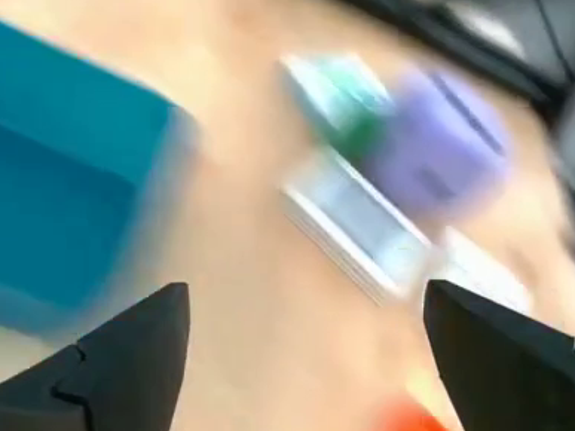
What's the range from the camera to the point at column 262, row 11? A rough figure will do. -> 449 millimeters
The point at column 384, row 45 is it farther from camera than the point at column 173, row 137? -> Yes
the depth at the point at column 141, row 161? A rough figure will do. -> 277 millimeters
